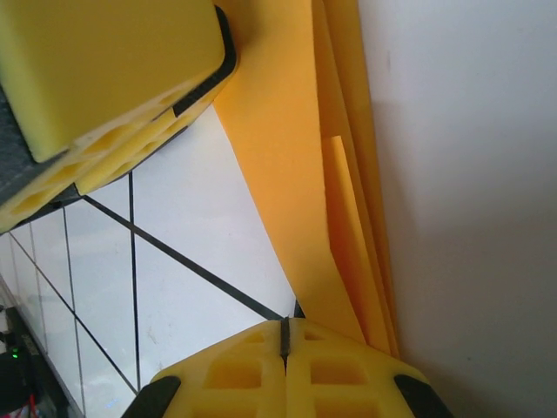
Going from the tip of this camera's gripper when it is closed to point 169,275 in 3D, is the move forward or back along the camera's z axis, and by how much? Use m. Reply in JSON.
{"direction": "forward", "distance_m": 0.050}

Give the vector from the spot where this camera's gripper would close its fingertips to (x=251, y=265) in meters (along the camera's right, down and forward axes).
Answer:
(-0.010, -0.018, 0.013)

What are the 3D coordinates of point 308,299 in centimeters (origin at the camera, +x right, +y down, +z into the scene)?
(0.8, 2.2, 8.6)

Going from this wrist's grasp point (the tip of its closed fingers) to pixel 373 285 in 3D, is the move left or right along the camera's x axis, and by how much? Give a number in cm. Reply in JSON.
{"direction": "right", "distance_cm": 1.8}

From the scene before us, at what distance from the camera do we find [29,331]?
396 millimetres

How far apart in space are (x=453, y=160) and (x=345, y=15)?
0.118 feet

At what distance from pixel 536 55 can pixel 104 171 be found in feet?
0.310

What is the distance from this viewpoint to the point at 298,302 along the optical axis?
95mm

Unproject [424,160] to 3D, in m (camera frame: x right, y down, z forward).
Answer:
(0.028, -0.010, 0.066)

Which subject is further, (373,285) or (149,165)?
(149,165)

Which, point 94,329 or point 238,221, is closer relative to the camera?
point 238,221

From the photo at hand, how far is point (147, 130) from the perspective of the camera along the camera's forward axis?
0.262ft

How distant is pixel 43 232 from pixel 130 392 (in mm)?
159

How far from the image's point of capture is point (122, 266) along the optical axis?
0.574 feet

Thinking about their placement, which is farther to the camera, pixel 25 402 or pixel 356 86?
pixel 25 402

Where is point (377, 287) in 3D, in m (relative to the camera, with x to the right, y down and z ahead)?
(0.021, 0.016, 0.073)

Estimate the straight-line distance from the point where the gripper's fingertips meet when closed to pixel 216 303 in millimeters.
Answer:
38

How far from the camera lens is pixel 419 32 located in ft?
0.206

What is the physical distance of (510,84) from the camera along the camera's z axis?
0.180 feet

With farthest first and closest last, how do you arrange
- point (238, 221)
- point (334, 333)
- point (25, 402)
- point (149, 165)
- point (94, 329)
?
point (25, 402), point (94, 329), point (149, 165), point (238, 221), point (334, 333)

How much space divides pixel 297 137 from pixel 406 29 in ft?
0.098

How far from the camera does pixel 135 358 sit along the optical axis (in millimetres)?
184

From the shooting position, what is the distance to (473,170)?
0.060 metres

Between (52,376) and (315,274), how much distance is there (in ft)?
1.236

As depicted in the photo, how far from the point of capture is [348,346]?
74mm

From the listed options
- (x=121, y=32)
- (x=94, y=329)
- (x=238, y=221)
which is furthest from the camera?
(x=94, y=329)

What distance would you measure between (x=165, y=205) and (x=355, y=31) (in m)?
0.095
